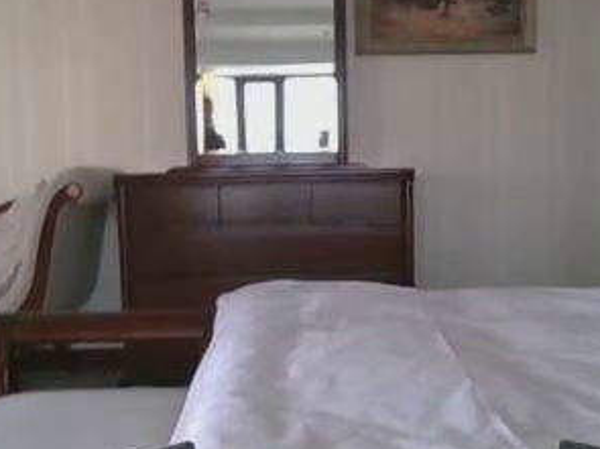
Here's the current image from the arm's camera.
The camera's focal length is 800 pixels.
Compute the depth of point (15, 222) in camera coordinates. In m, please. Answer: 3.181 metres
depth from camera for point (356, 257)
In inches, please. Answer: 124.6 inches
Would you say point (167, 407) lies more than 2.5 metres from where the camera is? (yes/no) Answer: No
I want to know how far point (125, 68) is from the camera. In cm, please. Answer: 359.5 centimetres
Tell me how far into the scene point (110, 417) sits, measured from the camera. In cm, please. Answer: 139.9 centimetres
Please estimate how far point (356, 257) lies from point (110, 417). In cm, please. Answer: 186.4 centimetres
